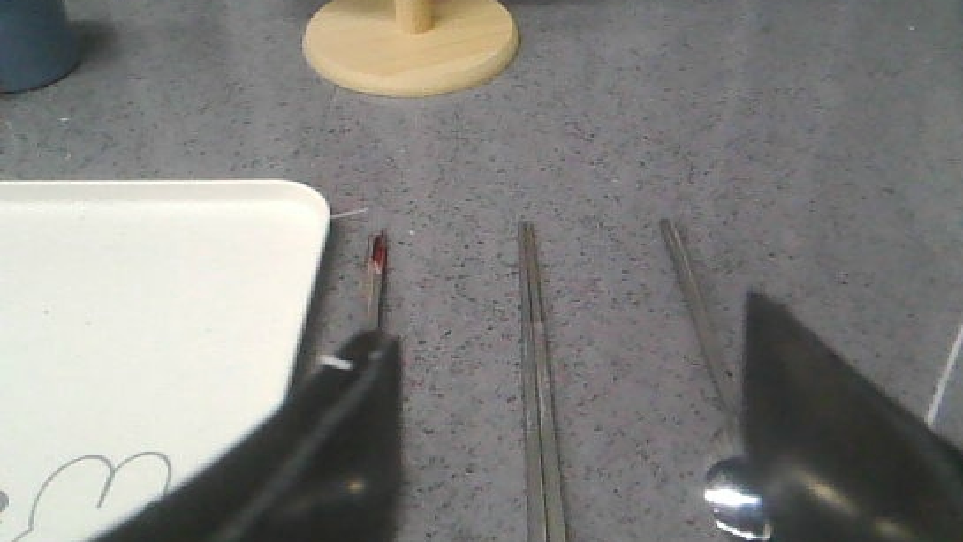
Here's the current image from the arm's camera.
Calculate the gripper-frame translation, excluding approach, that aligns the gripper with the spoon at (735, 505). (Unit: cm) Positive means right and up.
=> (+6, -18)
Would moving the gripper 40 centimeters in its pointing direction leave it still before the spoon at (735, 505)?
=> Nope
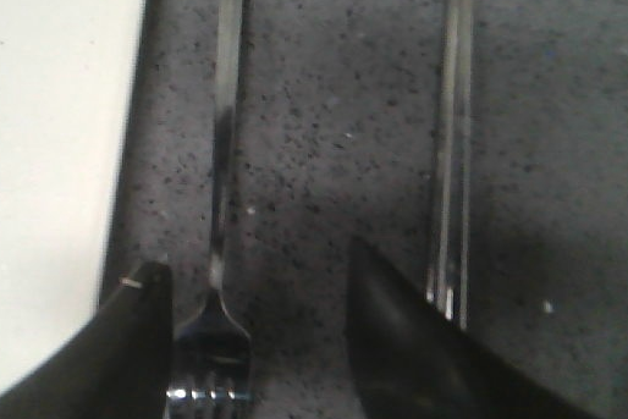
Calculate the gripper-frame translation, excluding approach, that aligns the gripper with the fork at (208, 393). (Unit: cm) Count right and up as positive.
=> (-2, -6)
Would moving the gripper 3 centimeters in its pointing direction leave it still before the fork at (208, 393)?
=> Yep
